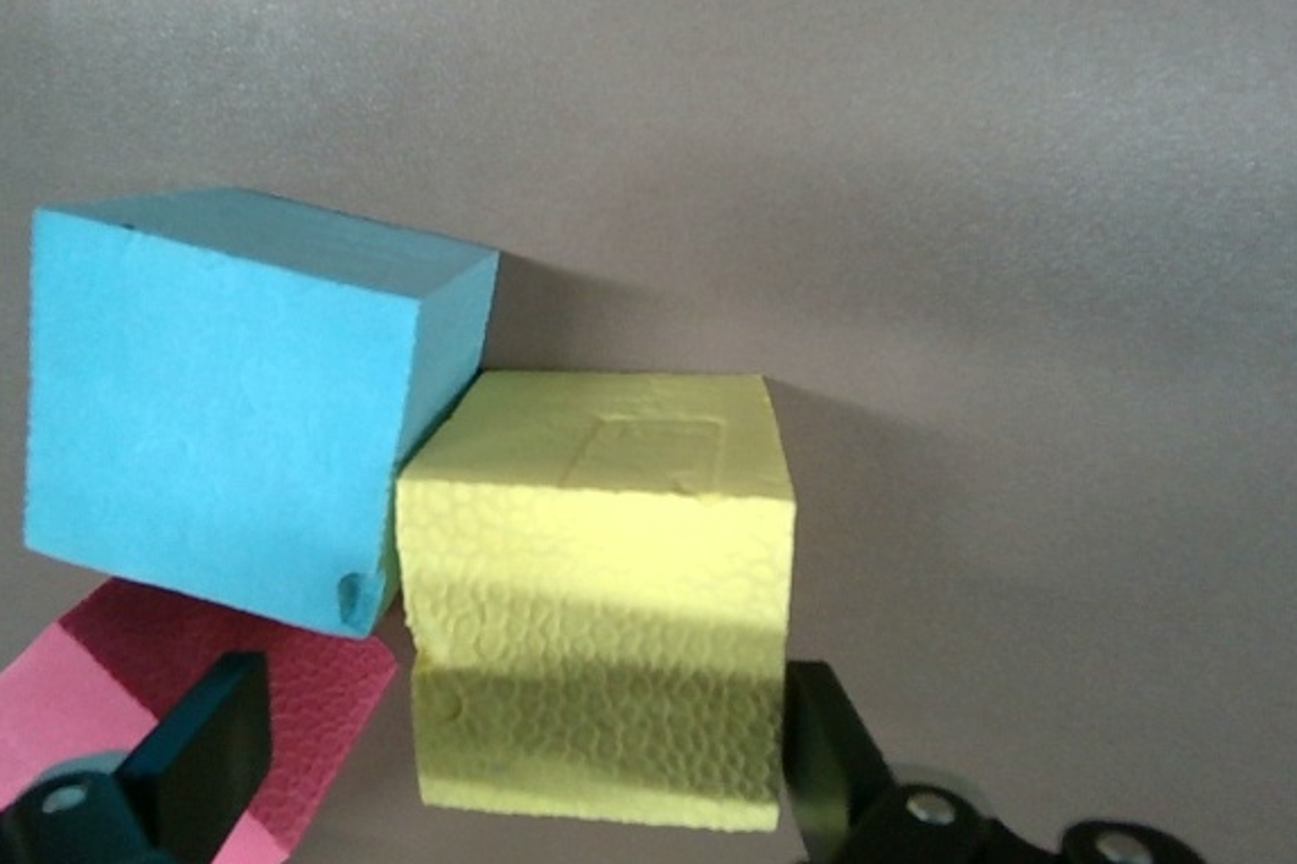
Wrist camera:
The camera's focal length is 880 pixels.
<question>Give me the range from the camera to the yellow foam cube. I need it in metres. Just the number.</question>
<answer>0.127</answer>
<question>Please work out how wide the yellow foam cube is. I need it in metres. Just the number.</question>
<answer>0.058</answer>
